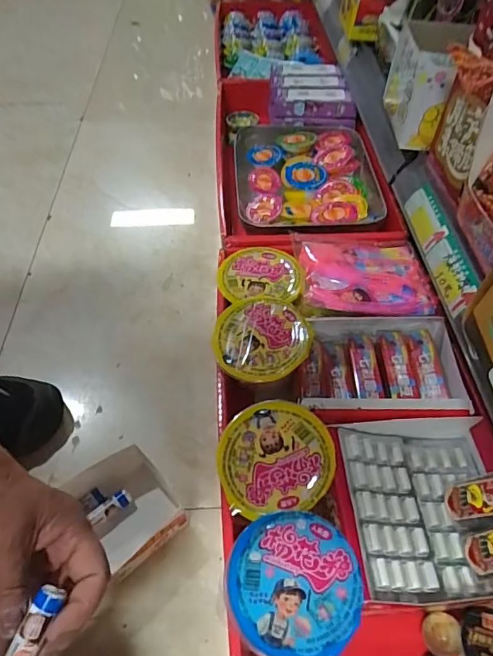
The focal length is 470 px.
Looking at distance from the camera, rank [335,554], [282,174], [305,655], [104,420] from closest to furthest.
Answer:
[305,655] < [335,554] < [104,420] < [282,174]

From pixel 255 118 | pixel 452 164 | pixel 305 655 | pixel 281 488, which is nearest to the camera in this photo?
pixel 305 655

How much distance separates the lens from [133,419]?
20.96 inches

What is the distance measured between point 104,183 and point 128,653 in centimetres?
72.1

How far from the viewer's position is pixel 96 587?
0.283 meters

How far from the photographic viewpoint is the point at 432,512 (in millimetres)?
376

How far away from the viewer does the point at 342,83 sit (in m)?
0.769

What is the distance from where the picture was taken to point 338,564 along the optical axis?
12.69 inches

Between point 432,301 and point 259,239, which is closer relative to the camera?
point 432,301

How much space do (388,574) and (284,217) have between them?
0.452 meters

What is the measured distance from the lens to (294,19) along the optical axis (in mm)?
1104

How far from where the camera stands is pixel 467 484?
1.219 ft

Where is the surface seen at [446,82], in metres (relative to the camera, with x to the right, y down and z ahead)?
(0.203, -0.250, 0.474)

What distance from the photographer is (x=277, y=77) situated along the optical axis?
31.36 inches

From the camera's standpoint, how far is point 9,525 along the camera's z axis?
0.904 feet

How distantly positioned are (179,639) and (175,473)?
146mm

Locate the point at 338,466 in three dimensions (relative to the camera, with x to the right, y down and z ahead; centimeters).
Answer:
(7.3, 11.0, 37.0)

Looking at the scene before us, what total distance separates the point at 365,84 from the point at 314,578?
2.258 feet

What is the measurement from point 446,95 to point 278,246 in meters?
0.235

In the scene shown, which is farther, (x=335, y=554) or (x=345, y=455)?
(x=345, y=455)

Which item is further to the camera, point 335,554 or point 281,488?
point 281,488

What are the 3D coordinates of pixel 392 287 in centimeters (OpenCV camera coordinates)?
(15.6, -4.4, 49.9)

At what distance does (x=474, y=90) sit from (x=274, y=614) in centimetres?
45.4
